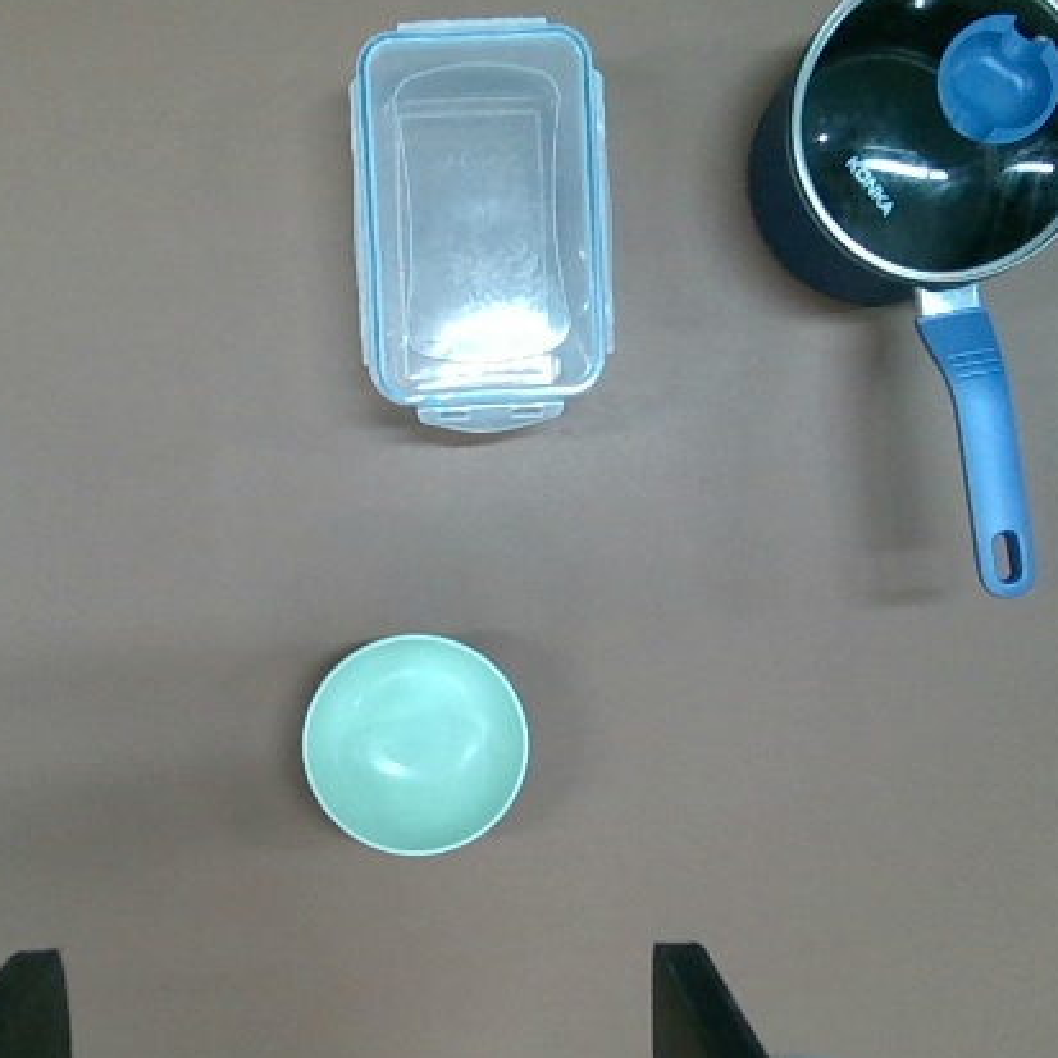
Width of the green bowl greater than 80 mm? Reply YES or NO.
YES
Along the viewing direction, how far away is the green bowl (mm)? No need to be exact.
around 633 mm
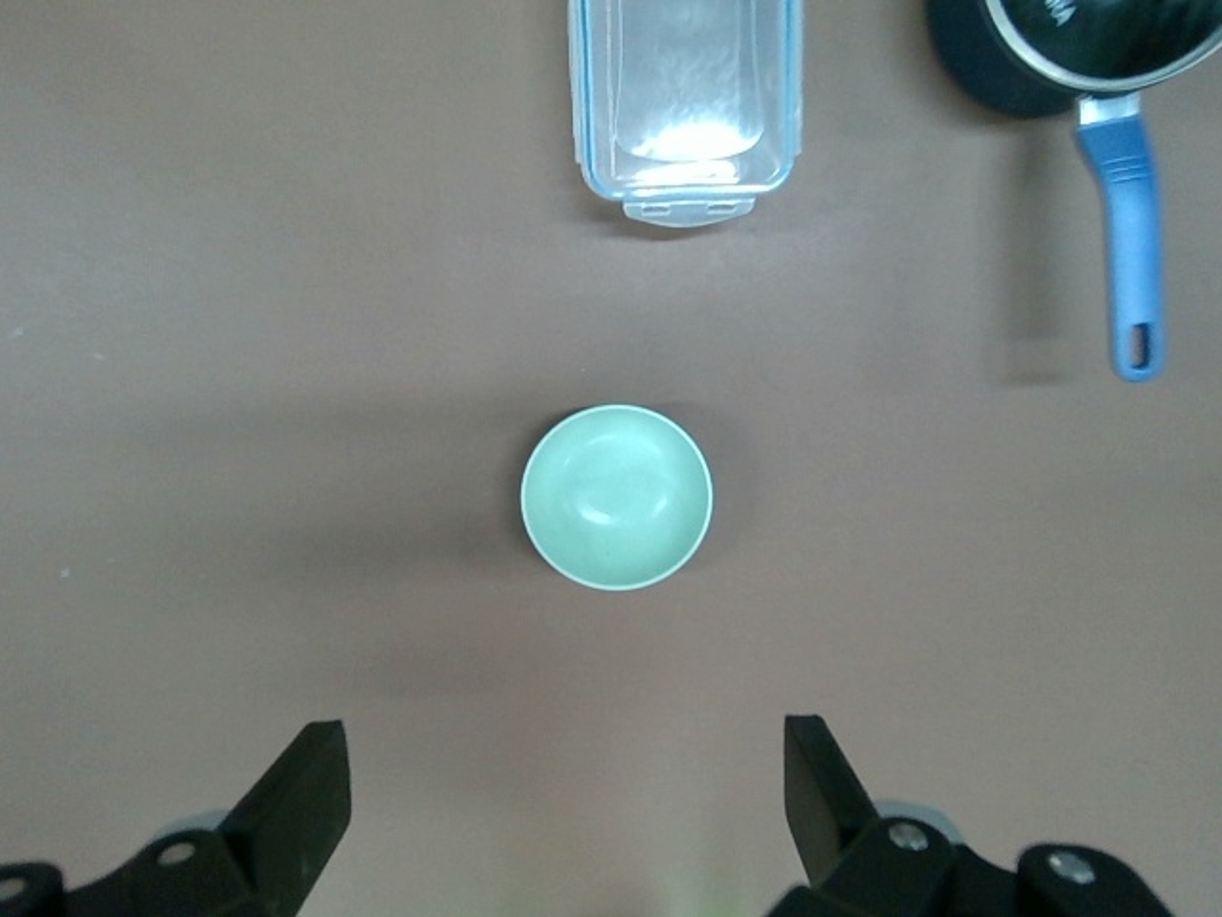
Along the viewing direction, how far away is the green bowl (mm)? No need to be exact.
around 561 mm
